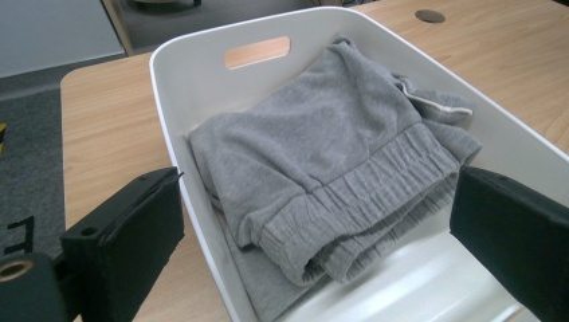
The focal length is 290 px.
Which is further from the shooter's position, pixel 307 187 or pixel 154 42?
pixel 154 42

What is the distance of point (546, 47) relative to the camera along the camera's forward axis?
42.4cm

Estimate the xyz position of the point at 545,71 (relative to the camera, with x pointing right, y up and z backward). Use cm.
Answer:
(34.7, 11.9, -38.6)

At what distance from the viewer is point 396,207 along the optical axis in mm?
188

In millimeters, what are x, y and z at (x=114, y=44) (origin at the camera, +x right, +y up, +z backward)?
(-773, 525, -1308)

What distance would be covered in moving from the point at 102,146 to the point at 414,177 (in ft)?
0.943

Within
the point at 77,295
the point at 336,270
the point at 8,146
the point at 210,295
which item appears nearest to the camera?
the point at 77,295

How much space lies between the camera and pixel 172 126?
0.701 feet

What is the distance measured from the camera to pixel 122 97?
0.339 m

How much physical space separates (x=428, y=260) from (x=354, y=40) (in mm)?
212

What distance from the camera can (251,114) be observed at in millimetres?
257

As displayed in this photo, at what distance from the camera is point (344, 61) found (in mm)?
271

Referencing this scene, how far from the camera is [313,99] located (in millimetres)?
267

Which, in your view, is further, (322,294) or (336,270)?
(322,294)

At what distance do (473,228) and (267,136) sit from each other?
0.603ft

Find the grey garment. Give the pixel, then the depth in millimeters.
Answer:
(336, 154), 220 millimeters

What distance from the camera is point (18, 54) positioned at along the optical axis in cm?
117.2

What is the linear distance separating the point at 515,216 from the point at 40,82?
1686mm
